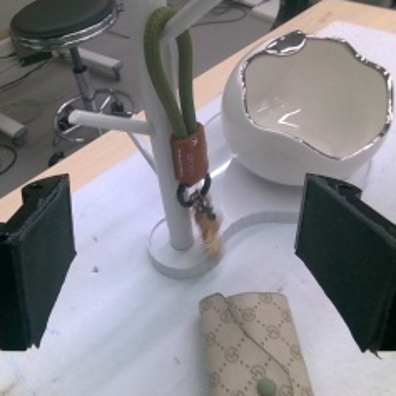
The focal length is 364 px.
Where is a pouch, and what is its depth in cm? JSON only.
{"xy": [255, 346], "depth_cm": 21.8}
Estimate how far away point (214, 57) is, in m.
1.715
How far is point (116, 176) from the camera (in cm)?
38.0
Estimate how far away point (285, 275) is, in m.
0.281
